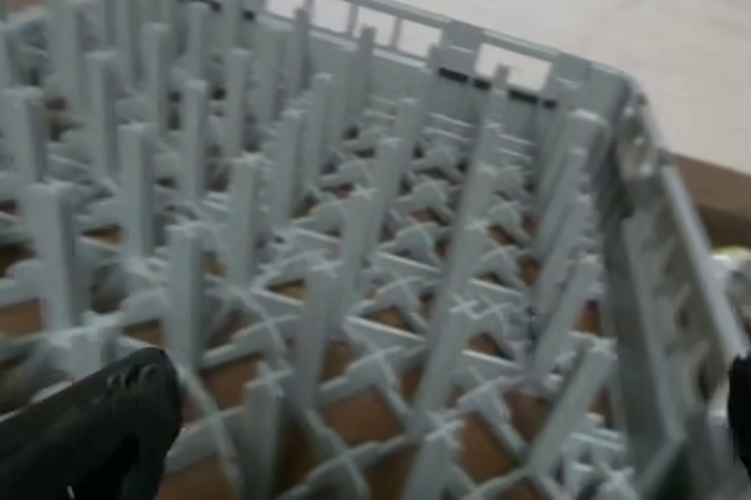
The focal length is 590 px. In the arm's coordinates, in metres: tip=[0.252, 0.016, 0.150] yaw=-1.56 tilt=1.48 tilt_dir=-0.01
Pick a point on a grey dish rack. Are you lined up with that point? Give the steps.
Grey dish rack: at (288, 193)
Where the gripper would land if lowered straight down: below the image
Gap right in the image: about -0.062 m
Gap up in the image: about 0.216 m
Image right, in the arm's axes = (cos(yaw), sin(yaw)) = (cos(-1.56), sin(-1.56)) = (0.011, -1.000)
Image up, in the arm's axes = (-sin(yaw), cos(yaw)) = (1.000, 0.011)
Move = gap right * image right + gap up * image up = -0.062 * (0.011, -1.000) + 0.216 * (1.000, 0.011) = (0.215, 0.064) m
Goal = tip + move = (0.252, 0.016) + (0.215, 0.064) = (0.467, 0.080) m
Length of the move = sqrt(0.215^2 + 0.064^2) = 0.224 m
Lined up (within 0.02 m)? 0.224 >= 0.02, so no
